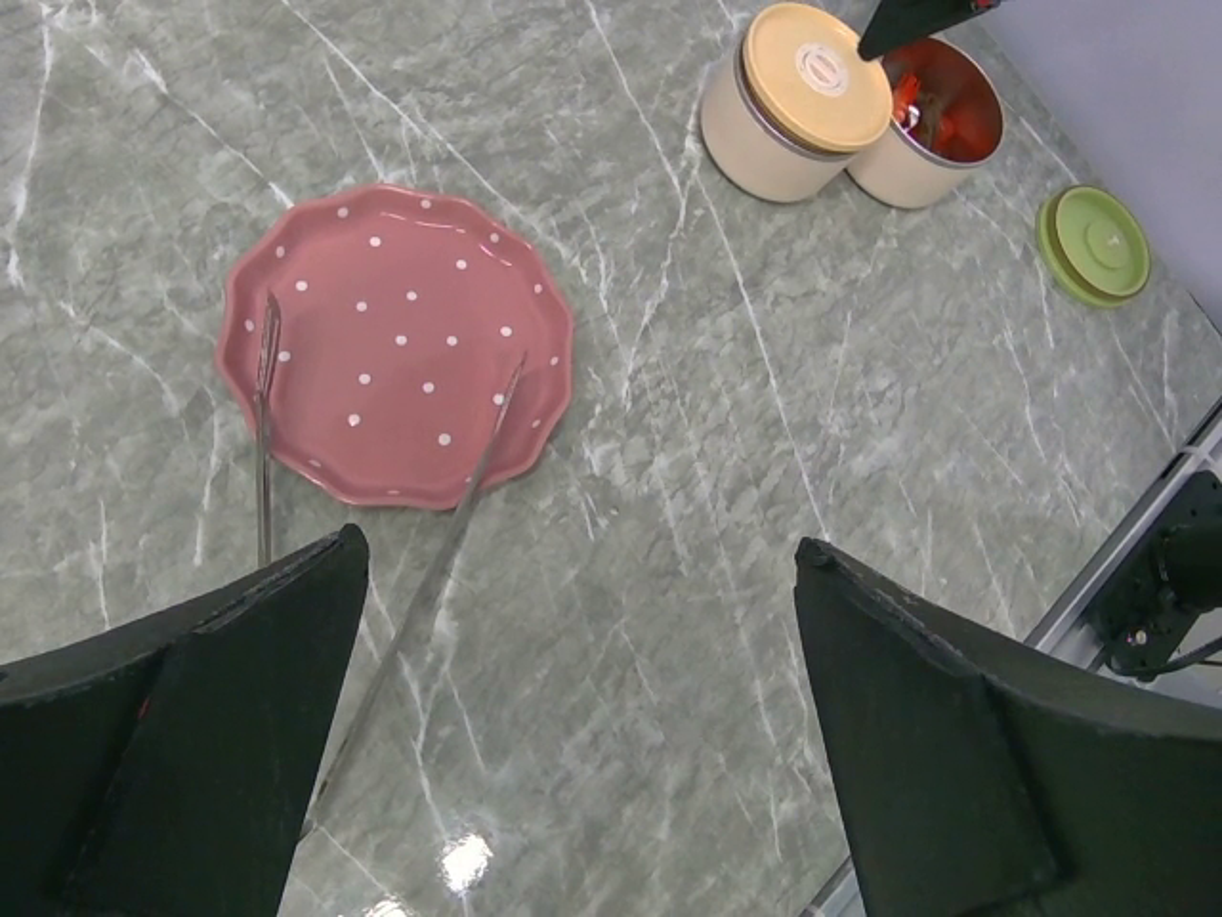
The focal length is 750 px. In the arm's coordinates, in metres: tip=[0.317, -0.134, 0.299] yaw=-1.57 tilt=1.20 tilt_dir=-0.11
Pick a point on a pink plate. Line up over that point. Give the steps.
Pink plate: pixel (413, 300)
Spot straight below the gripper: (445, 642)
Error right in the picture ≈ -0.036 m
Error up in the picture ≈ 0.195 m
Picture right, in the arm's axes = (cos(yaw), sin(yaw)) = (cos(-1.57), sin(-1.57)) = (0.001, -1.000)
Picture up, in the arm's axes = (-sin(yaw), cos(yaw)) = (1.000, 0.001)
Move = error right × picture right + error up × picture up = -0.036 × (0.001, -1.000) + 0.195 × (1.000, 0.001) = (0.195, 0.036) m
Goal = tip + move = (0.317, -0.134) + (0.195, 0.036) = (0.512, -0.098) m
Distance to move = √(0.195² + 0.036²) = 0.198 m
Already lined up (within 0.02 m)? 0.198 ≥ 0.02, so no
